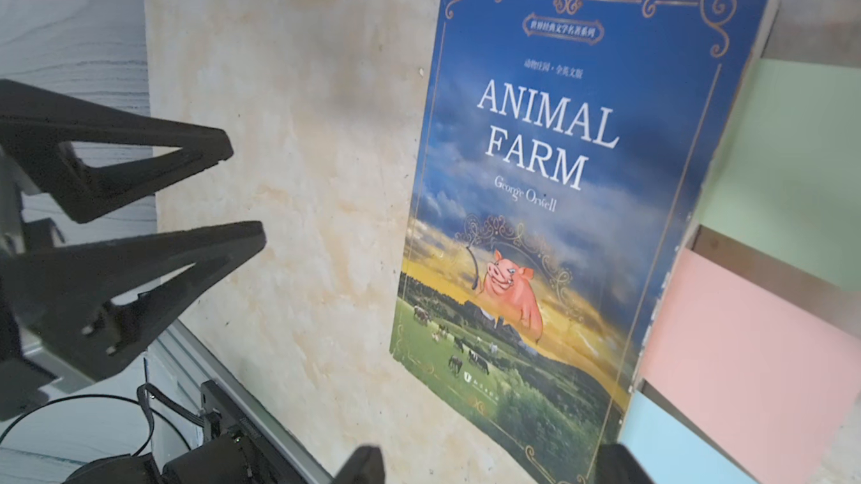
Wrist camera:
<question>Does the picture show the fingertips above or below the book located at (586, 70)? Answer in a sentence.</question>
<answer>The fingertips appear below the book located at (586, 70) in the picture.</answer>
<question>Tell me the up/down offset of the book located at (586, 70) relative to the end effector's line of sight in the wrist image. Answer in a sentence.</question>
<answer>The vertical component of the book located at (586, 70)'s offset from the gripper axis, in the wrist image, is 5.7 cm up.</answer>
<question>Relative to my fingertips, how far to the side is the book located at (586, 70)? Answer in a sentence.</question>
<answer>For the fingers to line up with the book located at (586, 70), the hand should shift 3.5 cm to the right.</answer>
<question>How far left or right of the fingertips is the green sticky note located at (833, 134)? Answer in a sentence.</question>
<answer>Laterally, the green sticky note located at (833, 134) lies away from the gripper tips by 9.8 cm to the right.</answer>
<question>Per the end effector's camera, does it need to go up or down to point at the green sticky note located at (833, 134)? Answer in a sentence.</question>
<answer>To face the green sticky note located at (833, 134) head-on, the arm should shift in its camera frame up.</answer>
